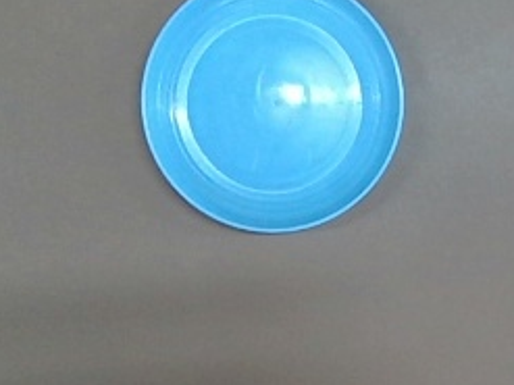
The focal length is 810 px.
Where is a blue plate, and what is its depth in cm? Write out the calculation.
Position in the image: (273, 90)
Opposite edges: (142, 101), (402, 101)
Size in pixels = 402 - 142 = 260 px
Physical size ≈ 19.7 cm
Depth = focal length × physical size / size in pixels = 810 × 19.7 / 260 = 61.4 cm
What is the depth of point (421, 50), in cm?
63.4
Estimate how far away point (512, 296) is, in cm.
64.6
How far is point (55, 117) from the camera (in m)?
0.626
